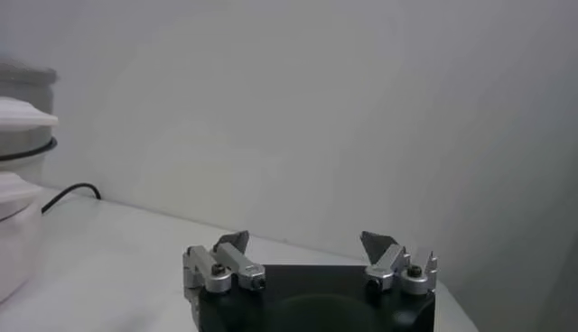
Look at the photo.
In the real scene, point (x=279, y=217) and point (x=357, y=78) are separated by 27.8 cm, point to point.
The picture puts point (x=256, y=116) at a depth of 51.3 cm.
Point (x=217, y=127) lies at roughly 52.3 cm from the camera.
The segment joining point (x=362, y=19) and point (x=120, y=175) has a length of 51.3 cm.
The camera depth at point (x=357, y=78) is 48.7 cm.
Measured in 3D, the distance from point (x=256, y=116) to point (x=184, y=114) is 13.0 cm.
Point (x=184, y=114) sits 52.5 cm from the camera.
